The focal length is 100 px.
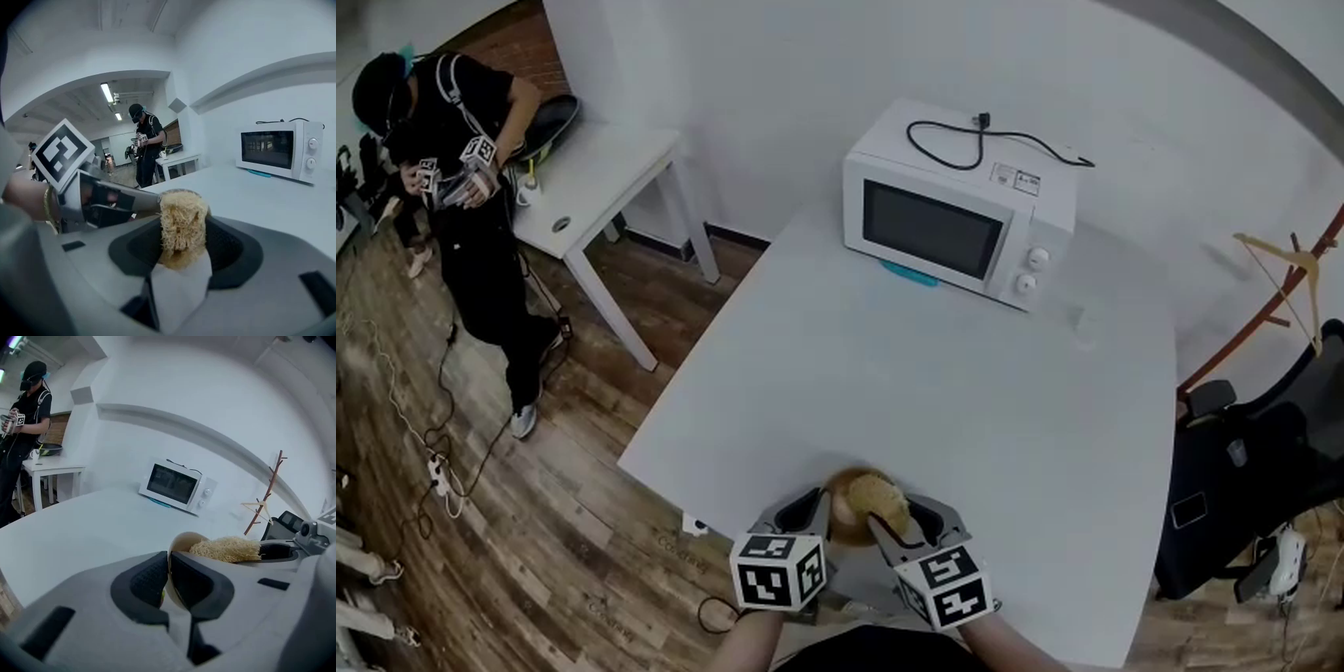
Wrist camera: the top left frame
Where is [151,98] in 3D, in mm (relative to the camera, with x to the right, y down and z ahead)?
(-712, -2639, 3343)

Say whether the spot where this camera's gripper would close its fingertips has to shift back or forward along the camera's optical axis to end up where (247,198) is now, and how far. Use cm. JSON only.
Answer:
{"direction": "forward", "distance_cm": 15.3}

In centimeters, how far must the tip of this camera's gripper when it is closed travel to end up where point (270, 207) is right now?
30.2

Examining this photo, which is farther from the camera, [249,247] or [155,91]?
[155,91]

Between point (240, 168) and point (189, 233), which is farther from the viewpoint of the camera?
point (240, 168)

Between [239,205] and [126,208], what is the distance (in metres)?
0.310

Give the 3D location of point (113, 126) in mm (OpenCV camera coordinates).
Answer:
(-2825, -2041, 4637)

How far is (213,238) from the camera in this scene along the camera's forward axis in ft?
0.259

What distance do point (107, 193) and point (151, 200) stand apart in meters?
0.063

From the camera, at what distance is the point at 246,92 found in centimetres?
61.9

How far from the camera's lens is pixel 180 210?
0.298 ft

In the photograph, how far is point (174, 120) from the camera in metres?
2.059

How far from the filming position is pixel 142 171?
1.471 meters

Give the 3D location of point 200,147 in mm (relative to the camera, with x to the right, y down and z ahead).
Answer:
(517, -325, 1514)

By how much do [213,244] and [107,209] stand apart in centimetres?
13.8

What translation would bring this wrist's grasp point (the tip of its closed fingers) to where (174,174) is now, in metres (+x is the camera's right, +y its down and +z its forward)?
(0.189, 0.132, 2.797)

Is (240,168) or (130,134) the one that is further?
(130,134)

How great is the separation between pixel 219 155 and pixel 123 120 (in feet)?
16.637

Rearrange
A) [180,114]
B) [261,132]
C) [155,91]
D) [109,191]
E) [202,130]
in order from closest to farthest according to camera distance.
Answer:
[109,191], [261,132], [202,130], [180,114], [155,91]

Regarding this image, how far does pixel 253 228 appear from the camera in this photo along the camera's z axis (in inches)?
2.05

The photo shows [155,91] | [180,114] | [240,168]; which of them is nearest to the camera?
[240,168]

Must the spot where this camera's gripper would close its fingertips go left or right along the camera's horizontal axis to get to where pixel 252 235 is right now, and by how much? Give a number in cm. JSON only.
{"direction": "right", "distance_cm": 4.5}

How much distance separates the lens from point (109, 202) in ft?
0.409

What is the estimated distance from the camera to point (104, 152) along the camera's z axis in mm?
4826

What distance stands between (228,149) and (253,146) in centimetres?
74.4

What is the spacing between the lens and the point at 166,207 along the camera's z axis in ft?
0.313

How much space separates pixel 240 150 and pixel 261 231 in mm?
554
